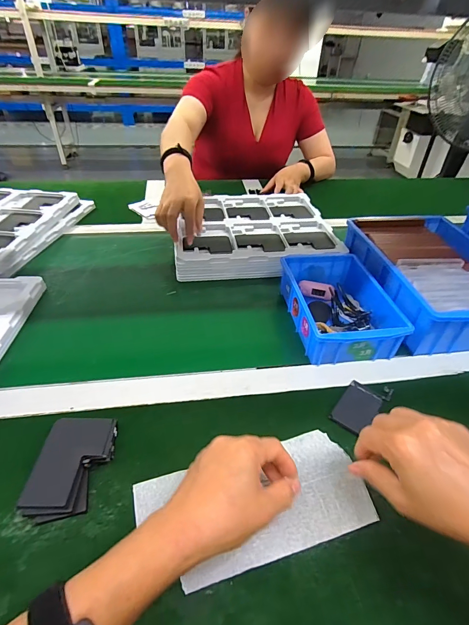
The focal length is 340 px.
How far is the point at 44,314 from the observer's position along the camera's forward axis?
507mm

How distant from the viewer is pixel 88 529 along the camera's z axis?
0.982 ft

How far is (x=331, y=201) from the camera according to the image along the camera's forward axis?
3.450 feet

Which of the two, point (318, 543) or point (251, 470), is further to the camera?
point (318, 543)

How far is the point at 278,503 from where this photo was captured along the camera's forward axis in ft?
0.898

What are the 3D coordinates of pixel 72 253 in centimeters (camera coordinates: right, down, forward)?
(-31.0, -11.3, 64.6)

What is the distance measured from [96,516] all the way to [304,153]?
3.571ft

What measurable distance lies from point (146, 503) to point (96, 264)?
0.439 m

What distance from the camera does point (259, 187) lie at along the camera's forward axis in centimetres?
96.0

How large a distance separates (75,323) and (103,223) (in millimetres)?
323

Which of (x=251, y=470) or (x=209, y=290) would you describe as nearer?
(x=251, y=470)

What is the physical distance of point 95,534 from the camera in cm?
29.8

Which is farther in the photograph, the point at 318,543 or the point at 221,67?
the point at 221,67

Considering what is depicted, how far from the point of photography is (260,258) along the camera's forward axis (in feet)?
1.965

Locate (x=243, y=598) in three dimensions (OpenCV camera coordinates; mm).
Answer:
(7, 227, 267)

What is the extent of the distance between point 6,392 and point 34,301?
16.8 cm

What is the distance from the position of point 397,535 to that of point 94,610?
25.6 centimetres

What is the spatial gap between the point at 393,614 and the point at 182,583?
167 mm

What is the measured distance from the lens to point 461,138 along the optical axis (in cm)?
128.7

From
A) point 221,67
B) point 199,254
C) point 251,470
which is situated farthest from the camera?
point 221,67

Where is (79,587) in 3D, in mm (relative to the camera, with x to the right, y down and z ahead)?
(-95, 169, 207)

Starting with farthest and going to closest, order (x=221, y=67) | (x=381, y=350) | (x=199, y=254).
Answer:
(x=221, y=67), (x=199, y=254), (x=381, y=350)

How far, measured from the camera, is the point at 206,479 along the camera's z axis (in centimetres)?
25.3
